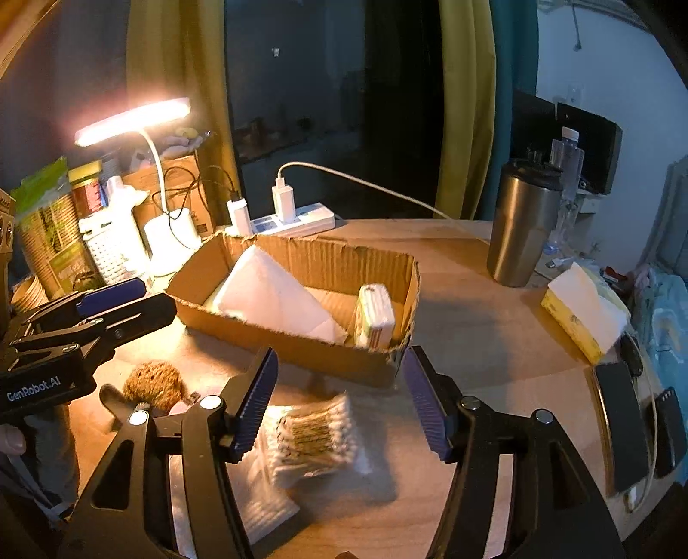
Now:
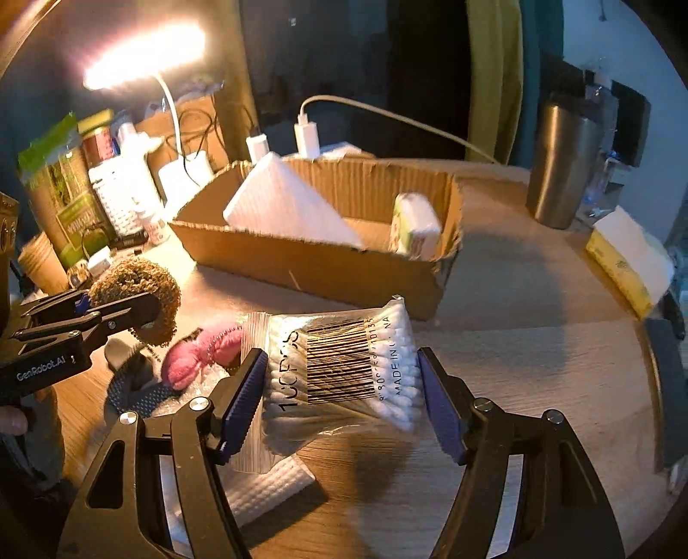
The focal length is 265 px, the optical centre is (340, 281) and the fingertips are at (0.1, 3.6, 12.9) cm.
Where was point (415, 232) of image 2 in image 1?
[373, 326]
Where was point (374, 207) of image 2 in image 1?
[344, 281]
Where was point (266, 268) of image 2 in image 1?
[250, 341]
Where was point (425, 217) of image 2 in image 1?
[383, 312]
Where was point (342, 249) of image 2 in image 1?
[314, 342]
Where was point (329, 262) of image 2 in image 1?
[303, 349]
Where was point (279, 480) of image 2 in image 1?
[273, 511]
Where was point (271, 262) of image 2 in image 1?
[255, 340]
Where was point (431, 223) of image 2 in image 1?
[388, 317]
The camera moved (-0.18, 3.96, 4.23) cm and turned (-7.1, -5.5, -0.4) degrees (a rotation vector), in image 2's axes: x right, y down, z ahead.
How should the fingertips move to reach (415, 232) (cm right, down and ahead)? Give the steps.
Same point in image 1: (373, 326)
Lens distortion: small
Without the rotation = (373, 326) rotated by (7.1, 5.5, 0.4) degrees = (398, 294)
Parallax in y = 294 - 232 = 62 px
Pixels from centre = 294 - 281 = 13 px
Depth = (focal length * move down - pixels from centre * move ahead) / parallax = (265 * 3.96 - 13 * 4.23) / 62 = (1049.4 - 54.99) / 62 = 994.41 / 62 = 16.0 cm
Right of the camera ~ 4.7 cm
Down from the camera ~ -3.1 cm
Offset = (right, down, depth) - fingertips = (4.7, -3.1, 16.0) - (0.1, 3.6, 12.9) = (4.6, -6.7, 3.1) cm
Is that point where the fingertips would close? no
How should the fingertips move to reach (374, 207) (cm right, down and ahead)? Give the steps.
Same point in image 1: (344, 281)
Lens distortion: too large to triangulate
Depth by eye ~ 26.8 cm
Right of the camera ~ 3.6 cm
Down from the camera ~ -7.8 cm
Offset = (right, down, depth) - fingertips = (3.6, -7.8, 26.8) - (0.1, 3.6, 12.9) = (3.5, -11.4, 13.9) cm
Is that point where the fingertips would close? no
